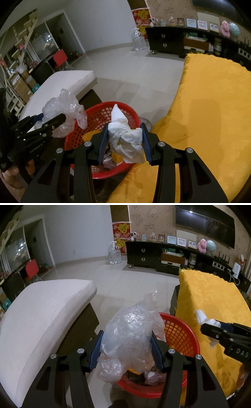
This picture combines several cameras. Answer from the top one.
distance from camera to point (163, 110)	25.9 inches
estimated depth of the basket seen at (94, 123)	11.9 inches
measured depth of the crumpled white paper wad seen at (125, 134)	3.8 inches
line length the crumpled white paper wad seen at (125, 134) to the basket seen at (94, 123)	9.1 inches
3D dist point (163, 110) to point (87, 177)	26.9 inches
point (181, 64) depth from viewpoint	37.1 inches
farther from lens, point (87, 177) or point (75, 54)	point (75, 54)
point (66, 30) camera depth	96.4 inches
